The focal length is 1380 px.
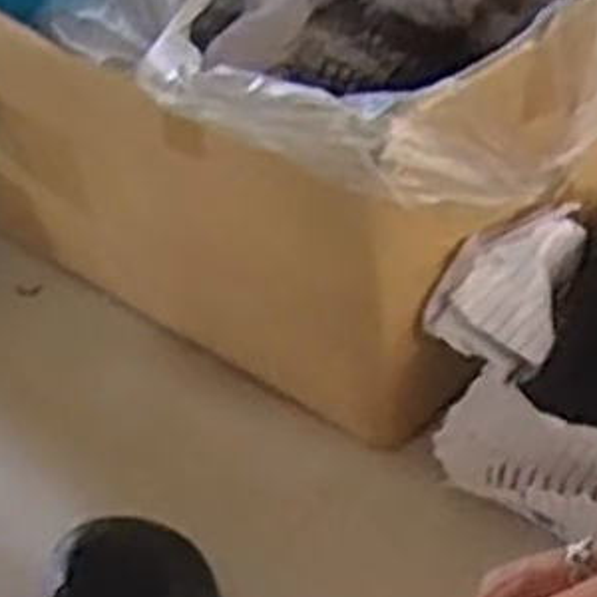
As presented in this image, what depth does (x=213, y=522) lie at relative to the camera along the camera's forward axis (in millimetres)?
554

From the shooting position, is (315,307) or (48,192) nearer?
(315,307)

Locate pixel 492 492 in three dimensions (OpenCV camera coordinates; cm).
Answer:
(7.2, 7.2, 50.8)

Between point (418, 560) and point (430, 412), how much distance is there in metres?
0.069

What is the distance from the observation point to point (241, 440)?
0.584m

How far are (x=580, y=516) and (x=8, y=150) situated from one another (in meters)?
0.312

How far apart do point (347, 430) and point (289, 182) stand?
0.414 ft

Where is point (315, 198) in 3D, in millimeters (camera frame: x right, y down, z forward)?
(6, -36, 499)

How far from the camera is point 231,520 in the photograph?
0.553m

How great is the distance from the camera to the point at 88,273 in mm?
669

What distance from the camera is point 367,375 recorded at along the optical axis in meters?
0.550

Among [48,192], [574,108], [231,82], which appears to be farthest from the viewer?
[48,192]

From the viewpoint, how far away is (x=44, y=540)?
0.555 metres

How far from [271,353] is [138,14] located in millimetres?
144

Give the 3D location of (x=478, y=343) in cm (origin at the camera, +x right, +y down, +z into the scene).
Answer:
(7.1, 1.8, 54.4)

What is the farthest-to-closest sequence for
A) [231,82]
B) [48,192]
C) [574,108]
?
[48,192], [574,108], [231,82]

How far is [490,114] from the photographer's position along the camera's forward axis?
0.512 meters

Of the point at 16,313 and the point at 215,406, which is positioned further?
the point at 16,313

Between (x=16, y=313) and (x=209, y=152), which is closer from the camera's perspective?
(x=209, y=152)

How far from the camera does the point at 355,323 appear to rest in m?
0.534

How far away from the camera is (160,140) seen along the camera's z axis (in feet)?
1.731

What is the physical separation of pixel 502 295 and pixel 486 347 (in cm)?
2.2

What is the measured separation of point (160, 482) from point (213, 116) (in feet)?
0.539
